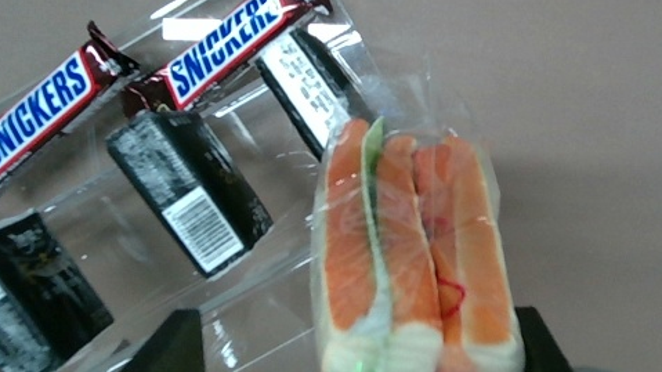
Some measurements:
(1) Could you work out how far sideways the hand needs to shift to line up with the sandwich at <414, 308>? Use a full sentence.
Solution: With respect to the gripper tips, the lateral displacement of the sandwich at <414, 308> is 0.6 inches to the right.
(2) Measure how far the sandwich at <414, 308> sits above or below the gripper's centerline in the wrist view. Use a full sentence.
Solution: In end-effector coordinates, the vertical delta from the gripper's pointing axis to the sandwich at <414, 308> is 0.7 inches up.
